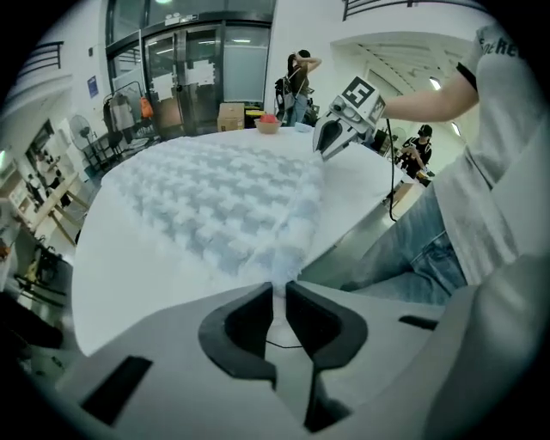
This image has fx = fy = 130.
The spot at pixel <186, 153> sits 295 millimetres from the camera.
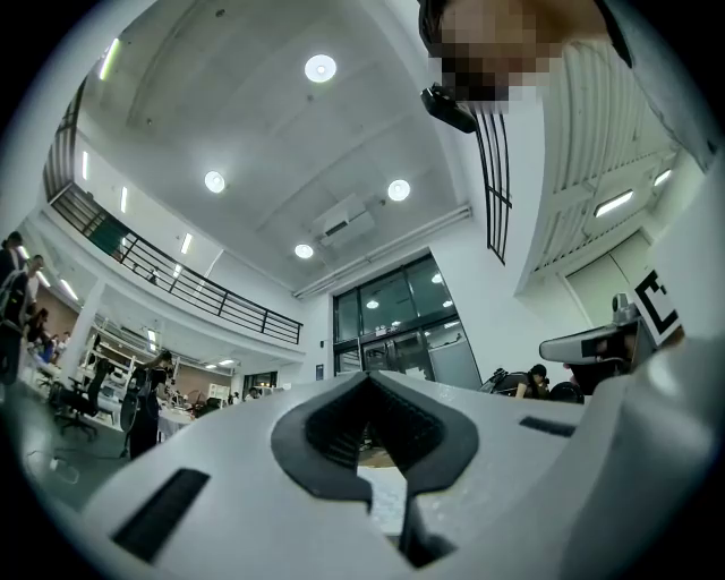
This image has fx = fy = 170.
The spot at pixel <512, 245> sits 2587 millimetres from the camera.
